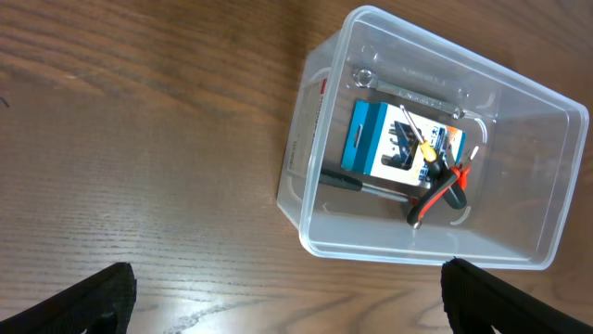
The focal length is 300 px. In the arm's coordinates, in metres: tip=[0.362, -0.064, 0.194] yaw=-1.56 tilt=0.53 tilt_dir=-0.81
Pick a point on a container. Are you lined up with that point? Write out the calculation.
Container: at (525, 124)
Where the gripper would land: (212, 181)
Error right in the picture ~ 0.371 m
Error up in the picture ~ 0.061 m
Picture right, in the arm's axes = (cos(yaw), sin(yaw)) = (cos(-1.56), sin(-1.56)) = (0.011, -1.000)
Picture up, in the arm's axes = (-sin(yaw), cos(yaw)) = (1.000, 0.011)
Move = error right * picture right + error up * picture up = 0.371 * (0.011, -1.000) + 0.061 * (1.000, 0.011) = (0.065, -0.370) m
Target = tip + move = (0.362, -0.064) + (0.065, -0.370) = (0.427, -0.434) m
Distance to move = sqrt(0.065**2 + (-0.370)**2) = 0.376 m
Lined up (within 0.02 m)? 0.376 >= 0.02, so no
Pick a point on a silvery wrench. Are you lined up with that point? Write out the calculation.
Silvery wrench: at (367, 80)
Where the gripper would land: (212, 181)
Error right in the picture ~ 0.165 m
Error up in the picture ~ 0.105 m
Picture right, in the arm's axes = (cos(yaw), sin(yaw)) = (cos(-1.56), sin(-1.56)) = (0.011, -1.000)
Picture up, in the arm's axes = (-sin(yaw), cos(yaw)) = (1.000, 0.011)
Move = error right * picture right + error up * picture up = 0.165 * (0.011, -1.000) + 0.105 * (1.000, 0.011) = (0.107, -0.164) m
Target = tip + move = (0.362, -0.064) + (0.107, -0.164) = (0.469, -0.228) m
Distance to move = sqrt(0.107**2 + (-0.164)**2) = 0.196 m
Lined up (within 0.02 m)? 0.196 >= 0.02, so no
